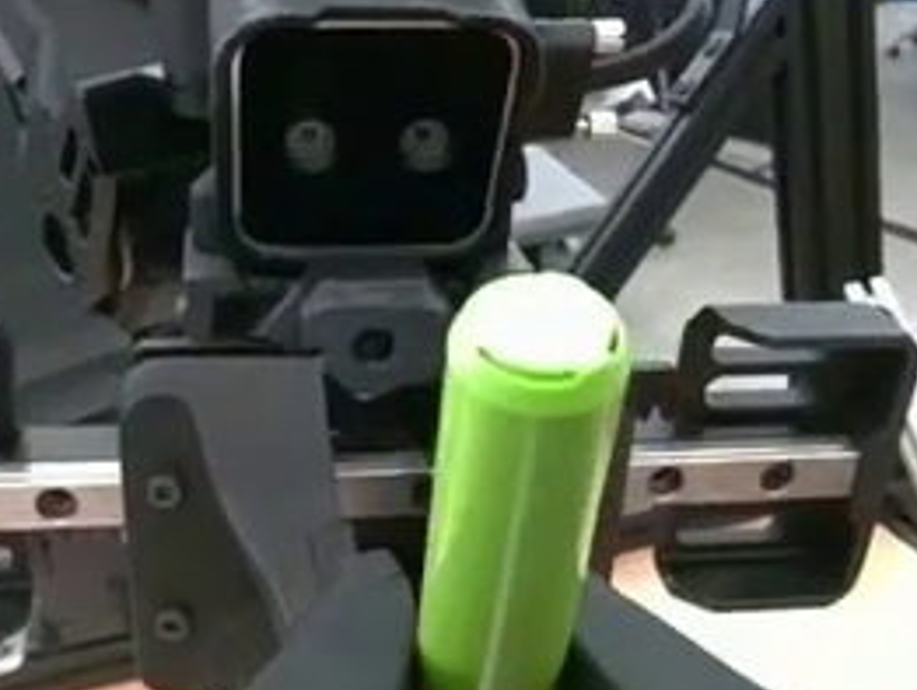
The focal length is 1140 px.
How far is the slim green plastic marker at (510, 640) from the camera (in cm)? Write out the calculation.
Physical size ≈ 1.1 cm
Edges: (416, 631), (569, 646)
Size in pixels = √((569 - 416)² + (646 - 631)²) = 154 px
Depth = focal length · physical size / size in pixels = 1140 · 1.1 / 154 = 8.1 cm
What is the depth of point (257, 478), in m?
0.159
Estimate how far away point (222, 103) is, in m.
0.172
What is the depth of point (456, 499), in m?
0.077
